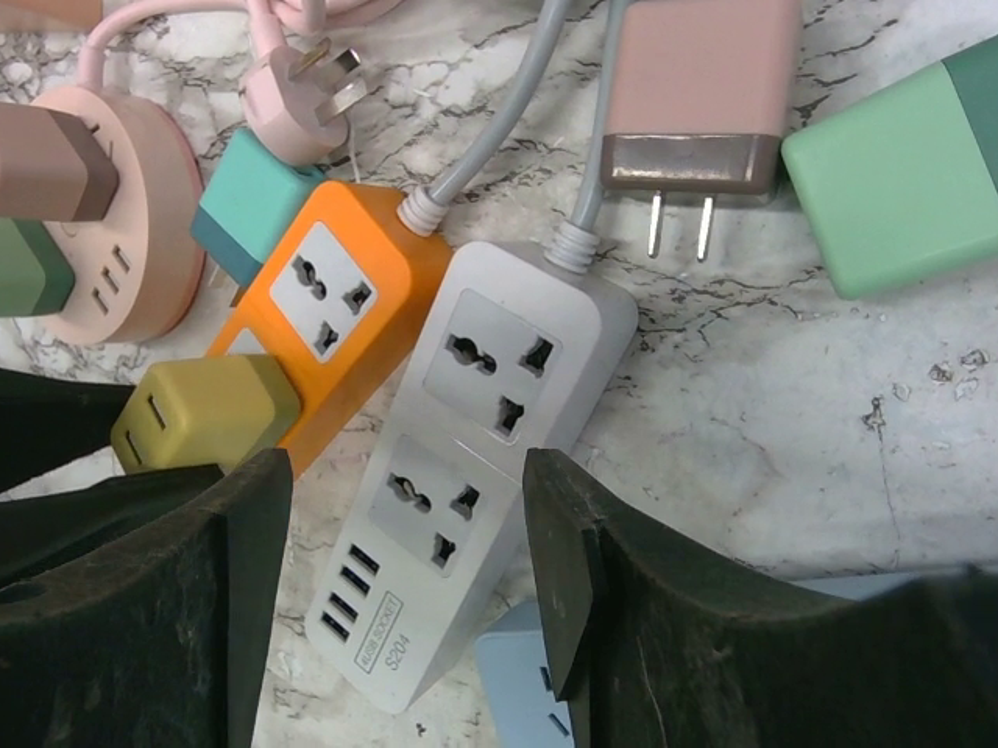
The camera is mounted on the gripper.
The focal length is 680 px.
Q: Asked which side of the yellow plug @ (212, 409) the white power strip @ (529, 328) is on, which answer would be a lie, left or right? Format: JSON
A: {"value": "left"}
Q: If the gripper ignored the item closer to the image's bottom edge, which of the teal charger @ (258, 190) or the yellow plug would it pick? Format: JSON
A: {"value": "the teal charger"}
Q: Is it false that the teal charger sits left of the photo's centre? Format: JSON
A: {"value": "no"}
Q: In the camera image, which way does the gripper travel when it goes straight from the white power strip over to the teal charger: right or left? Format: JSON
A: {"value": "left"}
